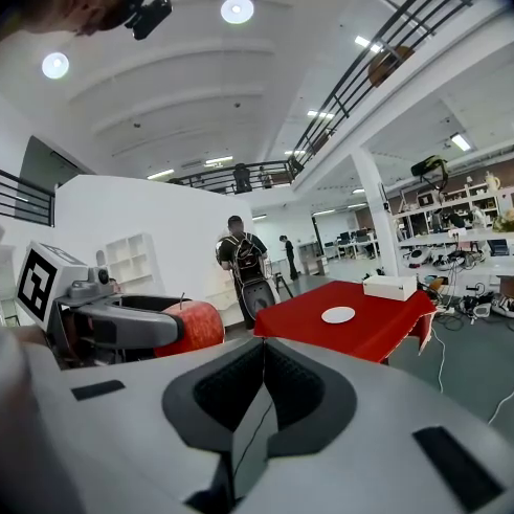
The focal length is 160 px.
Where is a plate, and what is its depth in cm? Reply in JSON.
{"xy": [337, 313], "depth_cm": 70.6}
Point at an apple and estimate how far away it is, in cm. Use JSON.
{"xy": [198, 323], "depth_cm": 15.1}
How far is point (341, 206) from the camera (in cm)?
626.2
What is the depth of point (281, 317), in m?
0.871
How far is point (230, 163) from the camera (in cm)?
665.7
